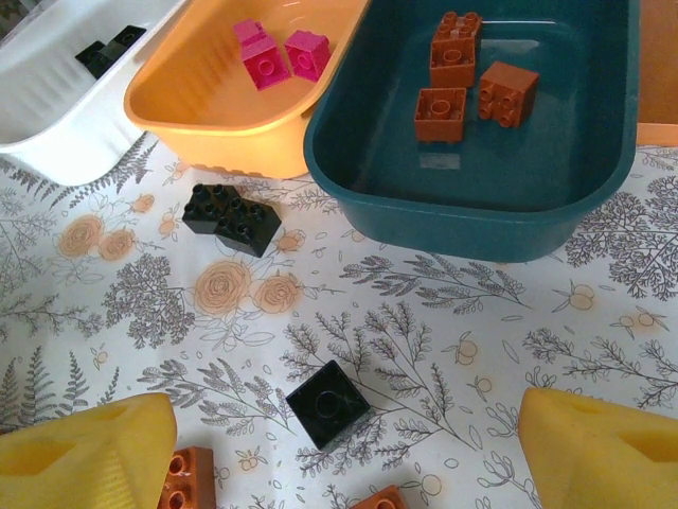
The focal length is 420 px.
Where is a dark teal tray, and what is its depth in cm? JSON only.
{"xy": [502, 195], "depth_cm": 26.1}
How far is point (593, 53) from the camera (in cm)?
28.2
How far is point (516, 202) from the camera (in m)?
0.256
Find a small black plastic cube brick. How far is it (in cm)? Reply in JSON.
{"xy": [331, 408], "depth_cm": 20.2}
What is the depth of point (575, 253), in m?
0.235
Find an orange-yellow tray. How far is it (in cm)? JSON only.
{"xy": [194, 95], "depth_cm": 35.3}
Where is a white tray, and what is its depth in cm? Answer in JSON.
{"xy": [67, 129], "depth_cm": 30.5}
